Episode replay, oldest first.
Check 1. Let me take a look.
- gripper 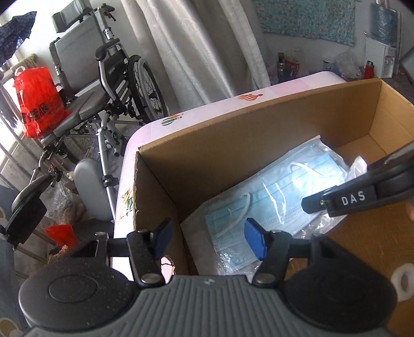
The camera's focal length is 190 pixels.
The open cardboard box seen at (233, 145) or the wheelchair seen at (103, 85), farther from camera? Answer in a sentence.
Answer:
Between the open cardboard box seen at (233, 145) and the wheelchair seen at (103, 85), the one lying at greater depth is the wheelchair.
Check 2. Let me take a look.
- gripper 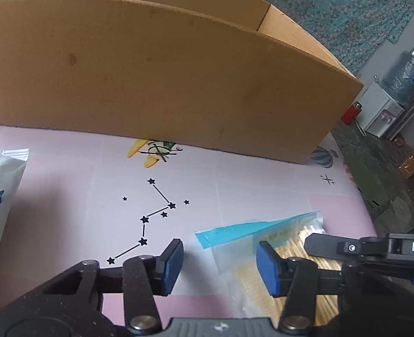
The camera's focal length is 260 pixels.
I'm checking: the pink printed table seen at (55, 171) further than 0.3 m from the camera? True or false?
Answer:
false
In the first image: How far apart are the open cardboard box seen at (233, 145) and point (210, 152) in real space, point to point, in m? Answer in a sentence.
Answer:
The actual distance between the open cardboard box seen at (233, 145) and point (210, 152) is close to 0.028 m.
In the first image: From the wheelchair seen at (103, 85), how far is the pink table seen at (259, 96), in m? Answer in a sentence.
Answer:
The estimated distance from the pink table seen at (259, 96) to the wheelchair seen at (103, 85) is 0.595 m.
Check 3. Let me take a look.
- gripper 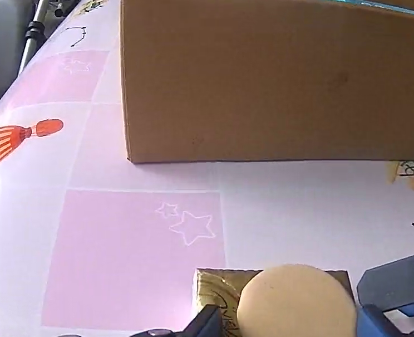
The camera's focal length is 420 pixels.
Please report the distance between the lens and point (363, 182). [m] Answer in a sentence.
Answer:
Along the camera's viewing axis, point (363, 182) is 0.281 m out.
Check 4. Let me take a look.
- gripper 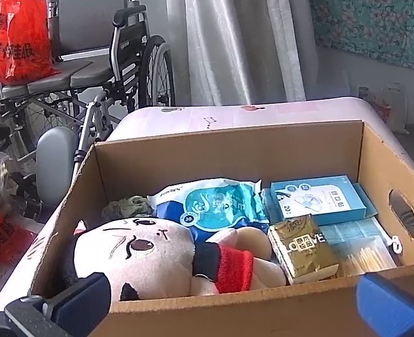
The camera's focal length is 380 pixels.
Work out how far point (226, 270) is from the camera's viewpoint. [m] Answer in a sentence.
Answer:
The picture puts point (226, 270) at a depth of 0.360 m.
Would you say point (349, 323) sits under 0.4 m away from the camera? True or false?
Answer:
true
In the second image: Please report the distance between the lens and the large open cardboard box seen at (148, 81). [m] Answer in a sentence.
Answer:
In camera coordinates, the large open cardboard box seen at (148, 81) has a depth of 0.179 m.
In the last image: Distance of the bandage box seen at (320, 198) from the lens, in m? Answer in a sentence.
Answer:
The bandage box seen at (320, 198) lies at roughly 0.500 m from the camera.
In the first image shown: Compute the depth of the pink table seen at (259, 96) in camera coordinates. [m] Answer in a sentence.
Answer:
The camera sees the pink table seen at (259, 96) at a depth of 0.436 m.
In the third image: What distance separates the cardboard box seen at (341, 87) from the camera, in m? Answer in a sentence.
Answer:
From the look of it, the cardboard box seen at (341, 87) is 0.254 m from the camera.
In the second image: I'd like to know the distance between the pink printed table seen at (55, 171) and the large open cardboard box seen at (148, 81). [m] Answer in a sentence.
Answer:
The distance from the pink printed table seen at (55, 171) to the large open cardboard box seen at (148, 81) is 0.098 m.
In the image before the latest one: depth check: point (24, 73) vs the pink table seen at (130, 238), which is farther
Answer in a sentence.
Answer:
Of point (24, 73) and the pink table seen at (130, 238), the more remote from the camera is point (24, 73).
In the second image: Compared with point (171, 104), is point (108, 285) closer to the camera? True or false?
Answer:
true
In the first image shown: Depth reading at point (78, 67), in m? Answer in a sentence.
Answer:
Point (78, 67) is at a depth of 0.803 m.
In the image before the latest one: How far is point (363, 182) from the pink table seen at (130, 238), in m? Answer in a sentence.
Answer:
The Euclidean distance from point (363, 182) to the pink table seen at (130, 238) measures 0.167 m.
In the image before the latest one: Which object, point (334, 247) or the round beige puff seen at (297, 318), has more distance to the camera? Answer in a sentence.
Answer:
Of point (334, 247) and the round beige puff seen at (297, 318), the one with the larger depth is point (334, 247).
